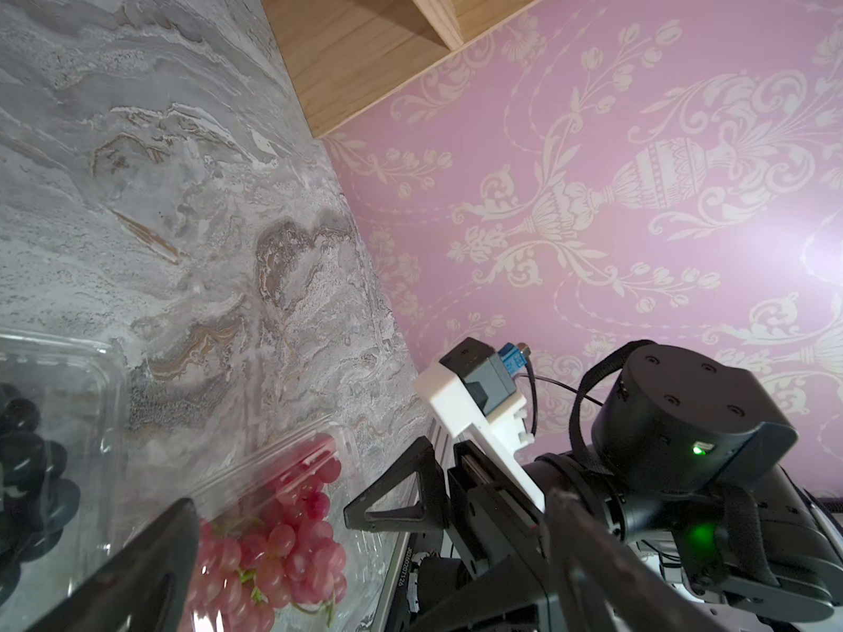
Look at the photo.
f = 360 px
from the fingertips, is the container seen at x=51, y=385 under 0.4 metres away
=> Yes
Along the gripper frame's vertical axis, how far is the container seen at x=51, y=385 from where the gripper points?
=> Down 0.032 metres
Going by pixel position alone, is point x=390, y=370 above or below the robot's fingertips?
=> Above
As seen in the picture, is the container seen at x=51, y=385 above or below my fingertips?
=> Above
